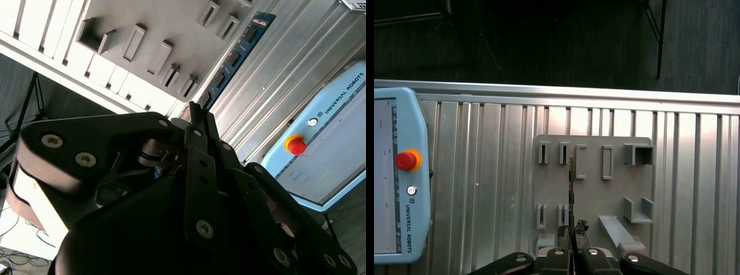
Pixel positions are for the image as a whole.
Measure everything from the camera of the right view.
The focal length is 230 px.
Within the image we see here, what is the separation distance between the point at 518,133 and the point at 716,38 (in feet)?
4.559

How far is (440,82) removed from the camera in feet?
1.354

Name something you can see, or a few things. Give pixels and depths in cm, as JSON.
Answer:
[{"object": "pendant", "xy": [391, 171], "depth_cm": 37.6}]

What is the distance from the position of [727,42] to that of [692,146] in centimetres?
122.8

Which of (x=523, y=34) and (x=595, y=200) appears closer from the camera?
(x=595, y=200)

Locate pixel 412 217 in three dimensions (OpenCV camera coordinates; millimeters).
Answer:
(-238, 127, 371)

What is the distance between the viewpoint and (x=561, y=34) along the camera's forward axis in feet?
4.043

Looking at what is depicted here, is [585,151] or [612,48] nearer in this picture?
[585,151]

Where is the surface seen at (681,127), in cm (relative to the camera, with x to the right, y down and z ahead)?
(22.8, -2.4, 41.1)

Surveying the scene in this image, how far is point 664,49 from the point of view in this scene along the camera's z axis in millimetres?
1234

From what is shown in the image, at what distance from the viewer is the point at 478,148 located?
0.411m

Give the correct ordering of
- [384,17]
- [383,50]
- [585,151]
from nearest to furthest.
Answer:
1. [585,151]
2. [384,17]
3. [383,50]

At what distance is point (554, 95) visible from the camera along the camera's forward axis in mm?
412

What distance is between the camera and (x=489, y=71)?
4.034ft

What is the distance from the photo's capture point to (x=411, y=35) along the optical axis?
4.097 feet

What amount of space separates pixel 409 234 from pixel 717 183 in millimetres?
544

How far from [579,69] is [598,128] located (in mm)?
890

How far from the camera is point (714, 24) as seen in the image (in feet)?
4.103
